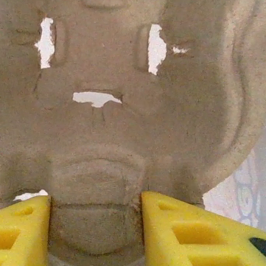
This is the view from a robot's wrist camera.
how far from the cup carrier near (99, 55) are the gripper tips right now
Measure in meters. 0.054 meters
